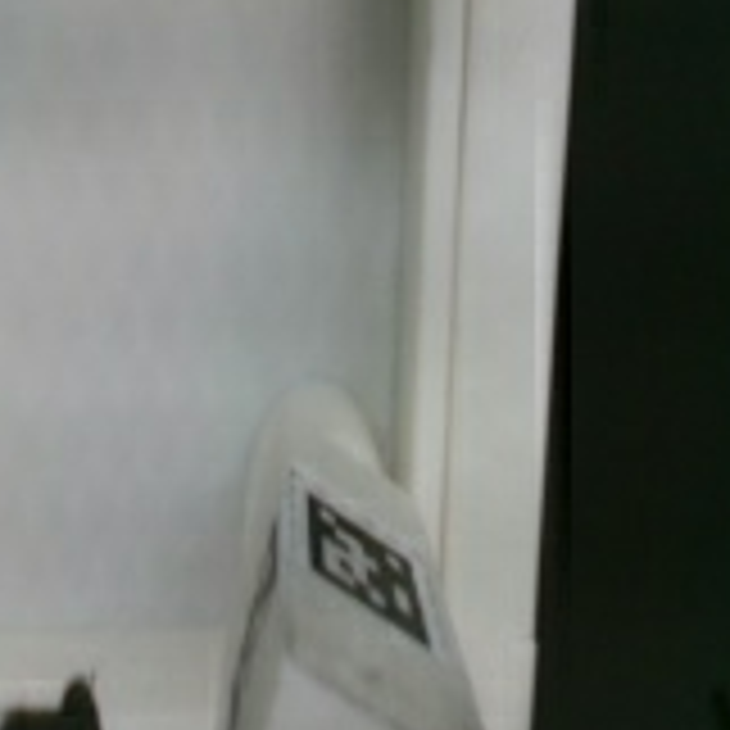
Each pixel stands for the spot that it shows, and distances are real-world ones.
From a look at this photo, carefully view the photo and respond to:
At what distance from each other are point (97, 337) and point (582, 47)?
0.117m

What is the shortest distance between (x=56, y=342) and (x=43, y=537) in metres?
0.027

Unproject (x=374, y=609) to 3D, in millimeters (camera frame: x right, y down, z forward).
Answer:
(1, 21, 106)

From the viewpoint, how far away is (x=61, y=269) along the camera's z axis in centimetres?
16.0

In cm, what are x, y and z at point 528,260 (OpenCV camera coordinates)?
(3.3, -1.2, 14.4)

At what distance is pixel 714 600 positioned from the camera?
0.192 metres

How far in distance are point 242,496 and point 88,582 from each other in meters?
0.038

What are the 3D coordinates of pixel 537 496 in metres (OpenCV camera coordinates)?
(0.037, 0.016, 0.153)

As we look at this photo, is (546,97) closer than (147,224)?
Yes

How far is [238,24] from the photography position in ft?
0.513

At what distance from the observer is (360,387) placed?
0.561 feet

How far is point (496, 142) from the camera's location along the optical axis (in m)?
0.140

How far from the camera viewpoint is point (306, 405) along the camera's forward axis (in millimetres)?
161

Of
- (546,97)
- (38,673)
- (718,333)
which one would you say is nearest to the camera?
(546,97)

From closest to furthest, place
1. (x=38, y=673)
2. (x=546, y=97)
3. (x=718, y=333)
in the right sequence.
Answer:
(x=546, y=97), (x=38, y=673), (x=718, y=333)

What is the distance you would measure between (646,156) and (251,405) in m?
0.100

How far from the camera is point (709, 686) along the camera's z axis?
0.195 m

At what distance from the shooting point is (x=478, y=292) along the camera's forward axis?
144 millimetres

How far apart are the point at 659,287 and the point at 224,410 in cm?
10.7

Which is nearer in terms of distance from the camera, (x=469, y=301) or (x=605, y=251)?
(x=469, y=301)

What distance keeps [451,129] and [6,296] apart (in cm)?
10.0

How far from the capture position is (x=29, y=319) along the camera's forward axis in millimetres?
160
